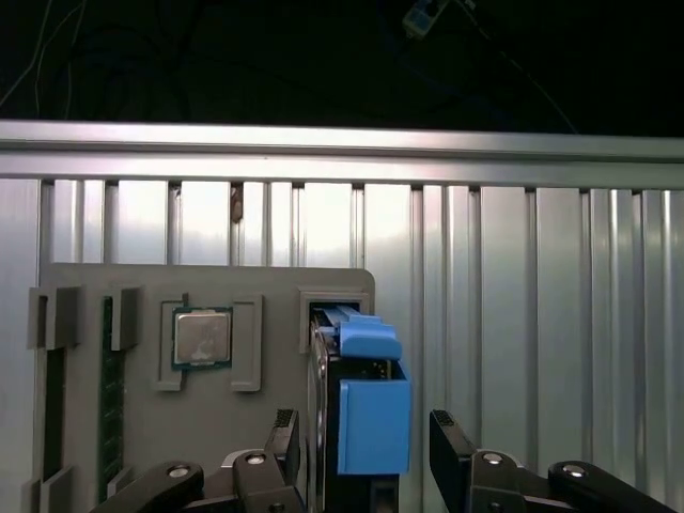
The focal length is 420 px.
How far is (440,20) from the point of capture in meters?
1.058

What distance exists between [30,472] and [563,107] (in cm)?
121.0

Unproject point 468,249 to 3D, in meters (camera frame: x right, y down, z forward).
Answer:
(0.087, -0.009, 0.291)

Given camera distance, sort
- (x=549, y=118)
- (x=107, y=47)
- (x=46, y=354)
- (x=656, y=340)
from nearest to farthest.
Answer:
(x=46, y=354), (x=656, y=340), (x=107, y=47), (x=549, y=118)

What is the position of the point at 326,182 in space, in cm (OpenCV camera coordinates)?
(-1.1, -5.4, 28.3)

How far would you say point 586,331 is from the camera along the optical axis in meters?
0.293

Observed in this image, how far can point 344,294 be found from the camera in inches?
9.69

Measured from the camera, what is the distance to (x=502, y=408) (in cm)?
28.7

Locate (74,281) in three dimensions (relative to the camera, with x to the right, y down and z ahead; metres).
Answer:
(-0.166, 0.012, 0.259)

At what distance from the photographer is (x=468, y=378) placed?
286 mm

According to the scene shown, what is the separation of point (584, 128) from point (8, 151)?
1.166m

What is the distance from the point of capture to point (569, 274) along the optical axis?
29.4 cm

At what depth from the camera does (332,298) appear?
0.244 meters

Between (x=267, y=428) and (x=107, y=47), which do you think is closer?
(x=267, y=428)

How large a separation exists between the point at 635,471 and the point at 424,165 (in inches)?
10.22

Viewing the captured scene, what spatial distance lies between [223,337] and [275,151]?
125 mm

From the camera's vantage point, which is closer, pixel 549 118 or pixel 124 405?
pixel 124 405

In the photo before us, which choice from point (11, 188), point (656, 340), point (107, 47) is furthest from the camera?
point (107, 47)

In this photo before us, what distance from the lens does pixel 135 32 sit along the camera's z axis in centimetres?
97.5

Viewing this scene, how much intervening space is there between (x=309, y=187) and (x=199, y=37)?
35.67 inches

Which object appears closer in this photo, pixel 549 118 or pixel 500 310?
pixel 500 310

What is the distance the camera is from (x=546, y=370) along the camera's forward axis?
0.290 m

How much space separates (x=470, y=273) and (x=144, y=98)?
37.14 inches
